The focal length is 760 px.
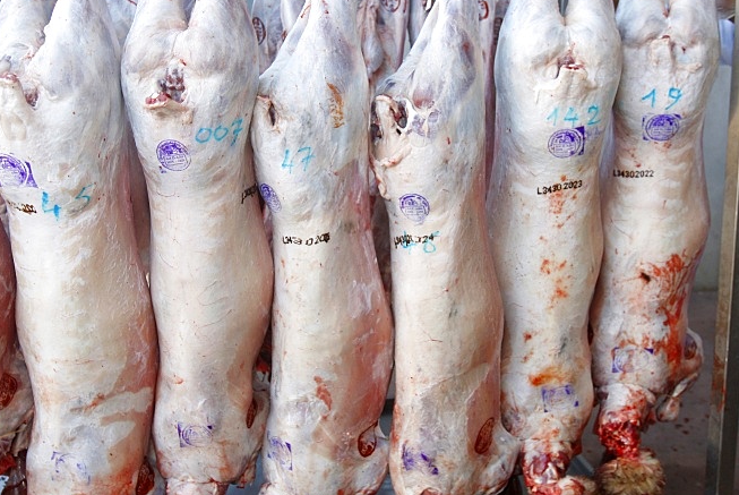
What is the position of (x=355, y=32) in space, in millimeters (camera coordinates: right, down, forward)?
(-31, -482, 1694)

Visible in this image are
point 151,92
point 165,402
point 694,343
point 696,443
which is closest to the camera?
point 151,92

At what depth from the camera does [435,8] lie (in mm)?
1741

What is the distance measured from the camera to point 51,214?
1.57m

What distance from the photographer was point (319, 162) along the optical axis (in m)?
1.65

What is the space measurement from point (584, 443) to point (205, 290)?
2896mm

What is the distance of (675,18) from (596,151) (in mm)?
381

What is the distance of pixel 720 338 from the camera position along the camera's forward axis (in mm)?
2134

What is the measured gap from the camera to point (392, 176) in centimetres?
173

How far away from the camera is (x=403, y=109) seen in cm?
170

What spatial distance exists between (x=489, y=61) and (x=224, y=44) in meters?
1.16

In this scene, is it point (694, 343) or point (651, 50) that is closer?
point (651, 50)

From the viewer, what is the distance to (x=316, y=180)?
1.66 meters

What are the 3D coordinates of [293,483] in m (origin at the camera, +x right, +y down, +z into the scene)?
(-0.19, 0.60, 1.93)

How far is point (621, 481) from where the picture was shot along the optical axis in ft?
6.57

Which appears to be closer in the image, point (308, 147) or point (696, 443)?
point (308, 147)

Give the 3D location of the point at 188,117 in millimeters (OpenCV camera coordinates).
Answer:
(-373, -268, 1542)

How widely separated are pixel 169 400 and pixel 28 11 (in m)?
0.94

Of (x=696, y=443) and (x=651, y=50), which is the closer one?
(x=651, y=50)

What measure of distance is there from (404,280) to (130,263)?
2.12ft

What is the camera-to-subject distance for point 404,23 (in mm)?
2533

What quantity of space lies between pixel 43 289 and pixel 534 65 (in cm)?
121

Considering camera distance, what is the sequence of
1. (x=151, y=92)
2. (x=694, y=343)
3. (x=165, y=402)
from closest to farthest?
(x=151, y=92) → (x=165, y=402) → (x=694, y=343)
